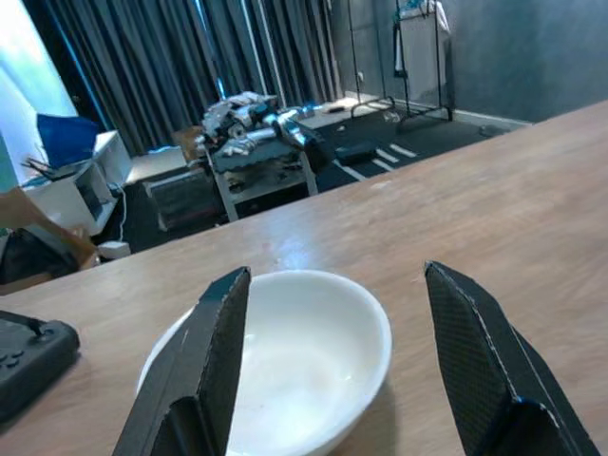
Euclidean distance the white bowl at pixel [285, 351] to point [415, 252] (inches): 6
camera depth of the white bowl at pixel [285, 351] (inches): 10
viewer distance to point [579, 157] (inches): 17
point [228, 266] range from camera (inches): 16
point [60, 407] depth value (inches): 11
